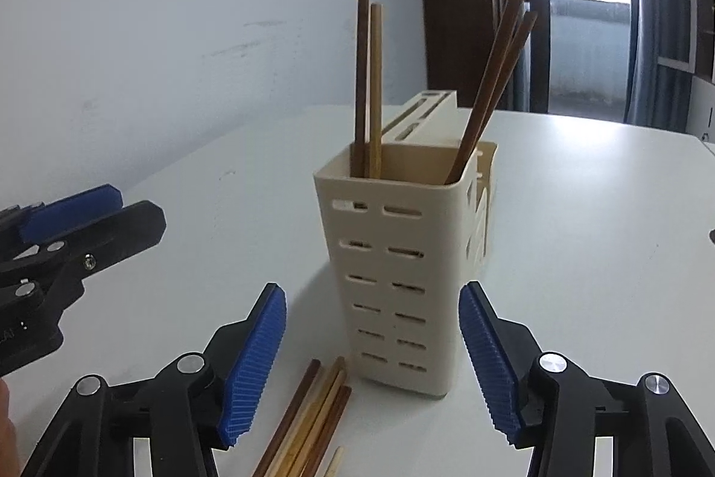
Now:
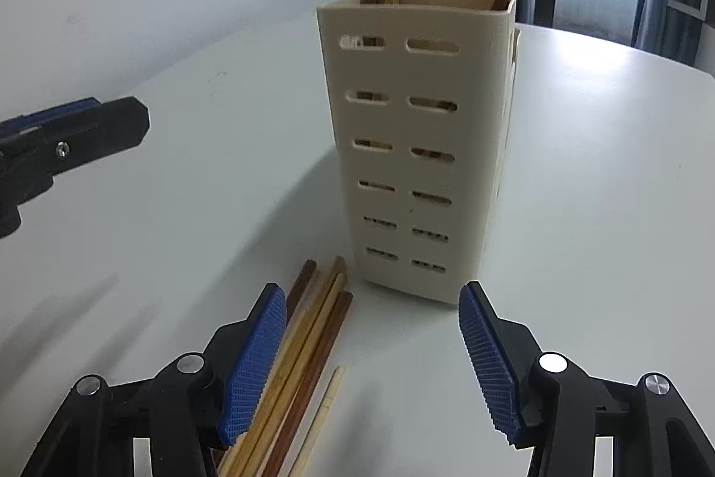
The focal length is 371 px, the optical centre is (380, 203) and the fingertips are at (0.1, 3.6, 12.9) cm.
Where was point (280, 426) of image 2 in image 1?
out of view
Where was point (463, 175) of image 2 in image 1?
[433, 303]
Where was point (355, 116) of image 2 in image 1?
[348, 258]
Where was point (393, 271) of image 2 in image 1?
[384, 370]
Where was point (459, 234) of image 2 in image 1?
[434, 345]
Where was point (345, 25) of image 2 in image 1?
[336, 191]
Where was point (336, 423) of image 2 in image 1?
out of view
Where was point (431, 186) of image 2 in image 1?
[409, 309]
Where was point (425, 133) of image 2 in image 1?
[401, 272]
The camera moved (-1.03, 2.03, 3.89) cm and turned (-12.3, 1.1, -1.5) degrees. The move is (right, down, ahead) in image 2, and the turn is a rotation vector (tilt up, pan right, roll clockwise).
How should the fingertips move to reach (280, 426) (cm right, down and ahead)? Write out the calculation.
Same point in image 1: out of view, so can't triangulate
Depth ≈ 14.2 cm
Right of the camera ≈ -4.6 cm
Down from the camera ≈ 10.1 cm
Offset = (right, down, depth) − fingertips = (-4.6, 10.1, 14.2) − (0.1, 3.6, 12.9) = (-4.7, 6.5, 1.3) cm
Is that point where the fingertips would close? no
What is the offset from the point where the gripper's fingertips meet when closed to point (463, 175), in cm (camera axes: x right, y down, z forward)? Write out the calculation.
Same point in image 1: (433, 303)
Lens distortion: too large to triangulate
Depth ≈ 13.6 cm
Right of the camera = (x − centre x) × depth / focal length = (463 − 380) × 13.6 / 371 = 3.0 cm
Down from the camera = (y − centre y) × depth / focal length = (175 − 203) × 13.6 / 371 = -1.0 cm
Offset = (right, down, depth) − fingertips = (3.0, -1.0, 13.6) − (0.1, 3.6, 12.9) = (2.9, -4.6, 0.7) cm
Is that point where the fingertips would close? no
